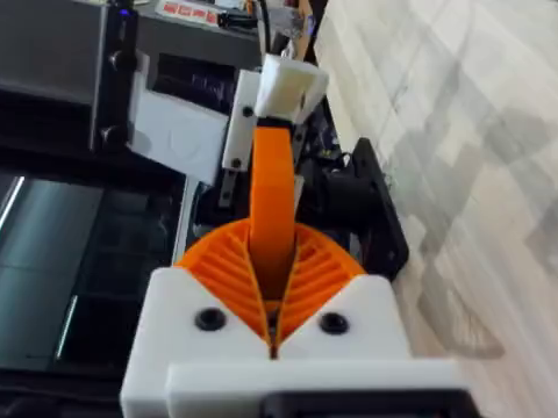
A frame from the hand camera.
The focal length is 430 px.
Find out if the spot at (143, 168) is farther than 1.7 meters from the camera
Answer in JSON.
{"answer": true}
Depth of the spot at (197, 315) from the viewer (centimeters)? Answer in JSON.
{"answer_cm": 13.5}
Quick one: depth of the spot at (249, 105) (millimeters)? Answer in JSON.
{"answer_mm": 299}
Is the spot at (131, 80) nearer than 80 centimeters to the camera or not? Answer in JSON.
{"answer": true}
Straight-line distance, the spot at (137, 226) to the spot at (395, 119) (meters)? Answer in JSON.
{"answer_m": 3.517}
